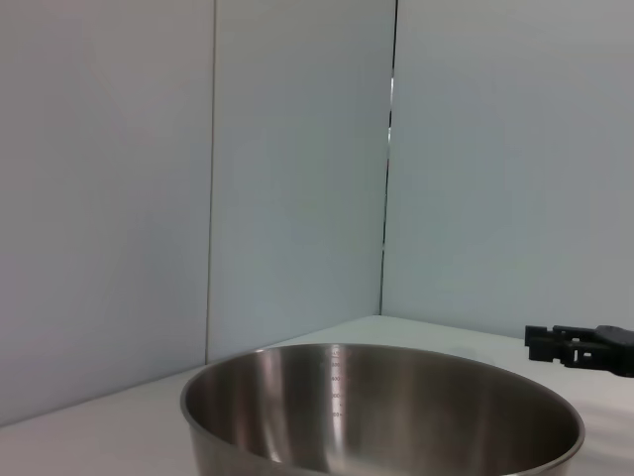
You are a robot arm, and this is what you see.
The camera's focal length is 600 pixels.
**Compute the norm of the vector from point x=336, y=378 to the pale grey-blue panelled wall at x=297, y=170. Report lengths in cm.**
about 40.7 centimetres

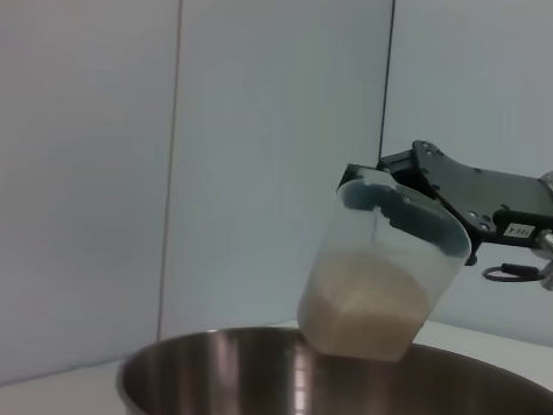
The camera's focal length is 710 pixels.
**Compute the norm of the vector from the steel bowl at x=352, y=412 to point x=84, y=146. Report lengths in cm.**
about 32.1 centimetres

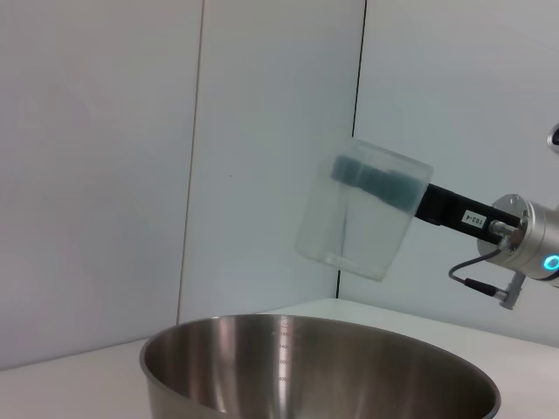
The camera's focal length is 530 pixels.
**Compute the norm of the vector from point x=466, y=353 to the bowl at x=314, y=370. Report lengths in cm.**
about 35.9 centimetres

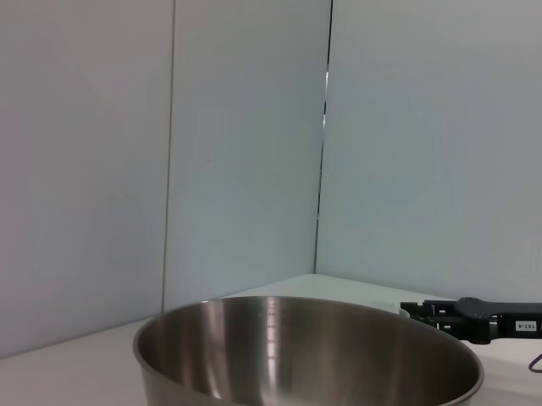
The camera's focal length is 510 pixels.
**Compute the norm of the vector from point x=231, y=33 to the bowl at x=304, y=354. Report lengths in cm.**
about 49.2 centimetres

